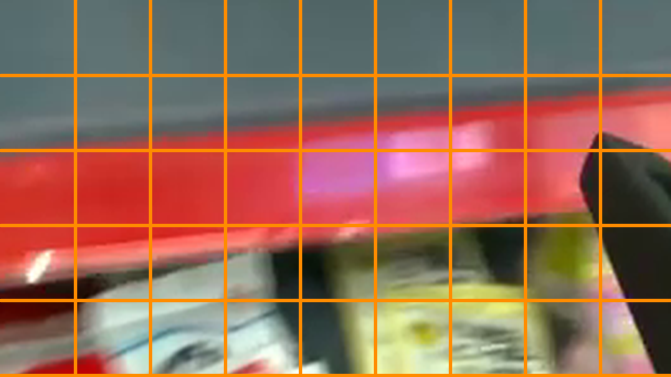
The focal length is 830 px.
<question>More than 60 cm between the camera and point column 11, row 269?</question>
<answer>no</answer>
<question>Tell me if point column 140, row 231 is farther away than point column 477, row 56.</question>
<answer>no</answer>
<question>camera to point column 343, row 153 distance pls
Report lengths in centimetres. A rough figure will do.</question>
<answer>28 cm</answer>
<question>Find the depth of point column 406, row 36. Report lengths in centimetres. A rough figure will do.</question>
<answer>32 cm</answer>
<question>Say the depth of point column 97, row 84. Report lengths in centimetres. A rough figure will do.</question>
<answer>28 cm</answer>
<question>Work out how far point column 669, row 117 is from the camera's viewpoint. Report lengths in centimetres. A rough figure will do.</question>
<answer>31 cm</answer>
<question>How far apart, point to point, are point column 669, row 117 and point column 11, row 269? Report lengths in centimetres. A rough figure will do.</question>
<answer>23 cm</answer>
